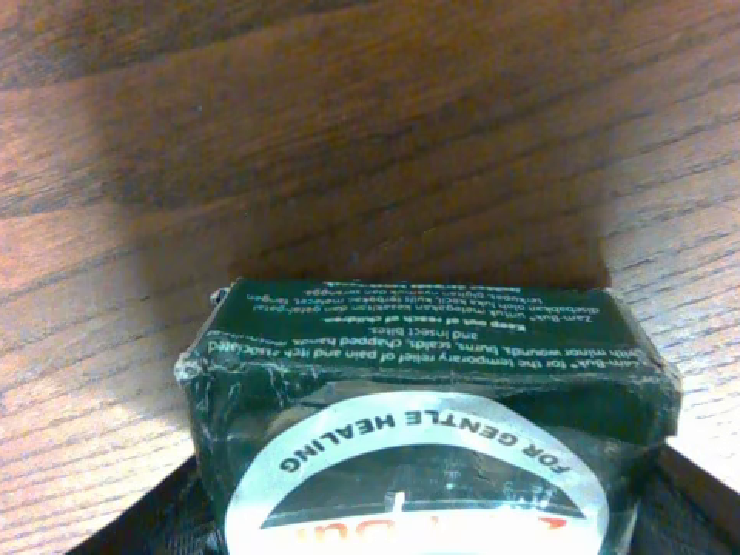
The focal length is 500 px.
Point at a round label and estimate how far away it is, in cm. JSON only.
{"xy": [383, 421], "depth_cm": 6.1}
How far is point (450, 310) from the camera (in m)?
0.072
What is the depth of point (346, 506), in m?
0.066
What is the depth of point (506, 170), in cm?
7.4
